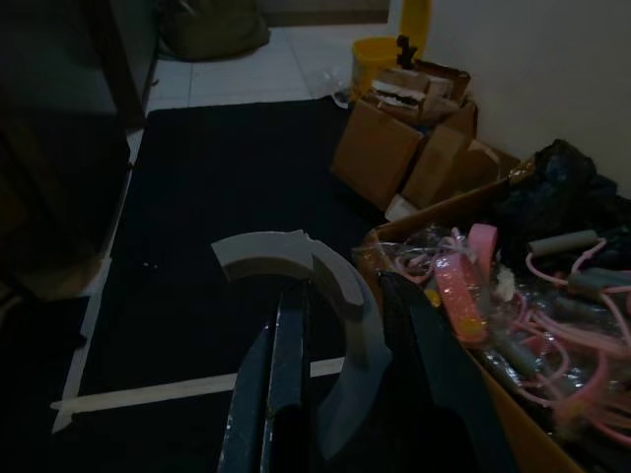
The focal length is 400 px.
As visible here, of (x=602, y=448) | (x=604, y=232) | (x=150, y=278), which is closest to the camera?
(x=602, y=448)

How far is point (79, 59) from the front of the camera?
1.05m

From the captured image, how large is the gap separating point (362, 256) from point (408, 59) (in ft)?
2.54

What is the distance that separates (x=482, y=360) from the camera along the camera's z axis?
0.58m

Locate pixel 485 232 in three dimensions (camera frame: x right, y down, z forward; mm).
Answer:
(291, -3, 685)

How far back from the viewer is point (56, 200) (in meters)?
0.92

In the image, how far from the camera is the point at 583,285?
0.59 metres

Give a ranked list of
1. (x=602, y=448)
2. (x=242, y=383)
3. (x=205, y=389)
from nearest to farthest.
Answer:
1. (x=242, y=383)
2. (x=602, y=448)
3. (x=205, y=389)

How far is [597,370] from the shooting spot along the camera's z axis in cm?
52.6

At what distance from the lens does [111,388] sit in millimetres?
852

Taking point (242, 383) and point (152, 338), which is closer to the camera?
point (242, 383)

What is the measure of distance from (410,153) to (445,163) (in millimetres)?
108

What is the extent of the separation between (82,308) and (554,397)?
100.3 centimetres

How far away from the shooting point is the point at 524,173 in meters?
0.78

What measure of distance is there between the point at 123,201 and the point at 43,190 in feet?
1.21

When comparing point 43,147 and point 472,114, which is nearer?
point 43,147

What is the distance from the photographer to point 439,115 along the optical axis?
105.0 centimetres

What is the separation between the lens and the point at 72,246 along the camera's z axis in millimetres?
1029

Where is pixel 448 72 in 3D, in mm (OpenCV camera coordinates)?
(370, -448, 1111)

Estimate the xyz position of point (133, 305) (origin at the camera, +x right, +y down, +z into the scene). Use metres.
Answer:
(-0.450, 0.179, 1.000)

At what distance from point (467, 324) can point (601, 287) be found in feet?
0.64

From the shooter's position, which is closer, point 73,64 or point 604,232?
point 604,232

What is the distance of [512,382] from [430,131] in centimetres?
68.8
